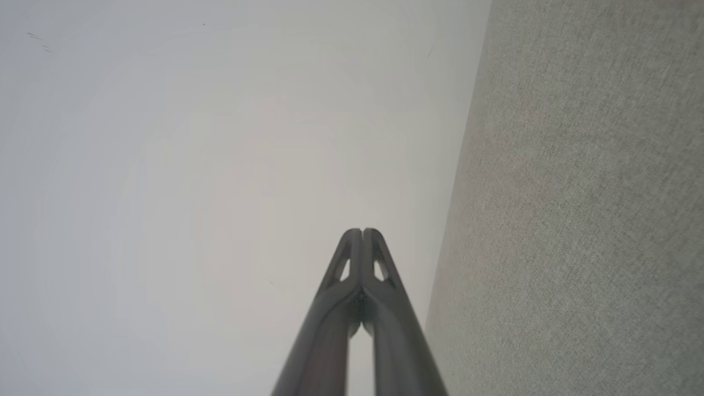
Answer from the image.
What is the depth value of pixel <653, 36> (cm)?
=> 12.7 centimetres
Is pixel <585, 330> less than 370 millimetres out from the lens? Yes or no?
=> Yes
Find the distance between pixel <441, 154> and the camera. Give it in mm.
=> 573 millimetres
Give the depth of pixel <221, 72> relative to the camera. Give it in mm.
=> 467 millimetres
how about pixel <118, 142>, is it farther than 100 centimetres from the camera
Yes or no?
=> No
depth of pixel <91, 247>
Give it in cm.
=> 58.8 centimetres
